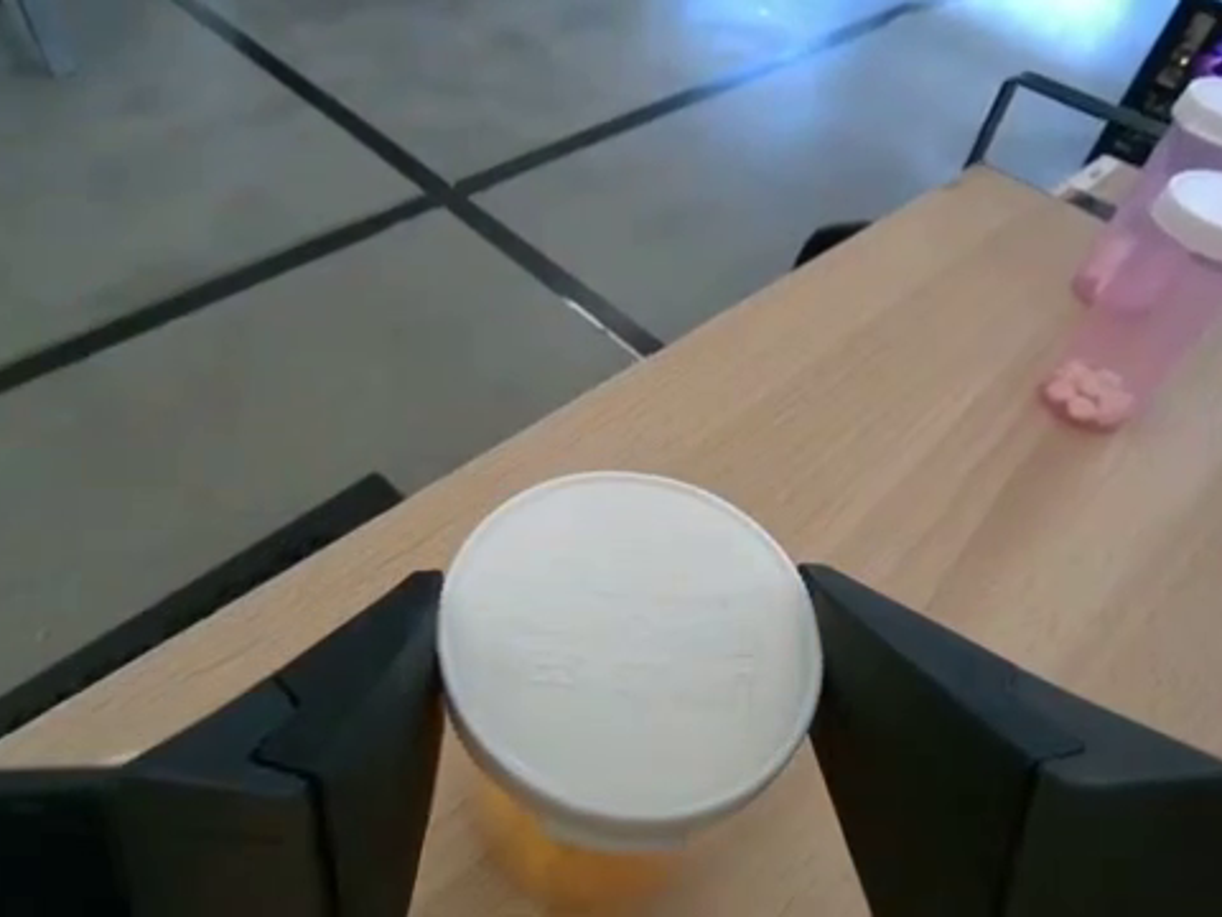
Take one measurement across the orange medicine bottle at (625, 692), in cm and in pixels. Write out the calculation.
Physical size ~ 4.3 cm
Opposite edges: (471, 535), (738, 808)
Apparent size = sqrt((738 - 471)**2 + (808 - 535)**2) = 382 px
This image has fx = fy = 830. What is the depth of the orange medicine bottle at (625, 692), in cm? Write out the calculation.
Distance from the camera = focal length * physical size / apparent size = 830 * 4.3 / 382 = 9.3 cm
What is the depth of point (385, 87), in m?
2.409
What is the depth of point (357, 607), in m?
0.171
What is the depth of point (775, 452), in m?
0.205
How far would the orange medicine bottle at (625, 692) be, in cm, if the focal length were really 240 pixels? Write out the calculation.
Distance from the camera = focal length * physical size / apparent size = 240 * 4.3 / 382 = 2.7 cm
